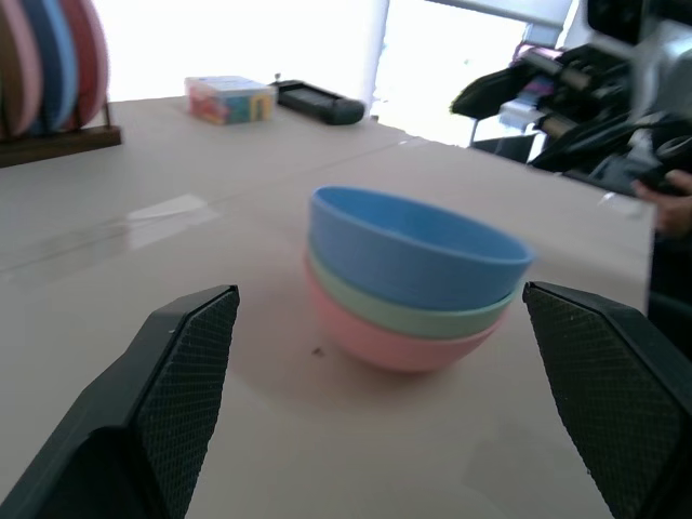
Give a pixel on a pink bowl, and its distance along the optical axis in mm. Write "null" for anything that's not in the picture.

(394, 346), 226 mm

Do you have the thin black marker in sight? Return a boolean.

false

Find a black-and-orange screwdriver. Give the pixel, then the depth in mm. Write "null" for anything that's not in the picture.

null

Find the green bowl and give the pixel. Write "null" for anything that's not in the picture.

(411, 315)

